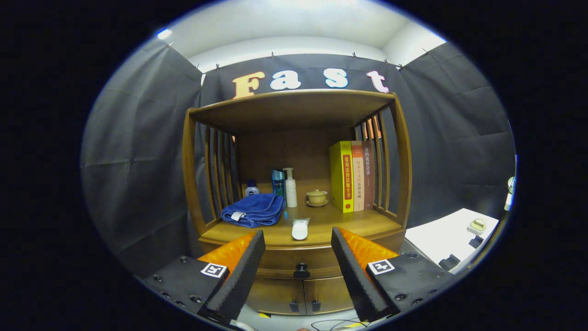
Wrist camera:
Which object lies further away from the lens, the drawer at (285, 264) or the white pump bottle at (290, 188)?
the white pump bottle
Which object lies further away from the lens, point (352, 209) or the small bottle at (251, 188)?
the small bottle at (251, 188)
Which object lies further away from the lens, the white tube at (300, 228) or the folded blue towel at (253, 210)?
the folded blue towel
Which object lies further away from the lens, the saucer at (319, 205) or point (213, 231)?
the saucer at (319, 205)
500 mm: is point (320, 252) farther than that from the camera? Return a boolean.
false
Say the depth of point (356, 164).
47.8 cm
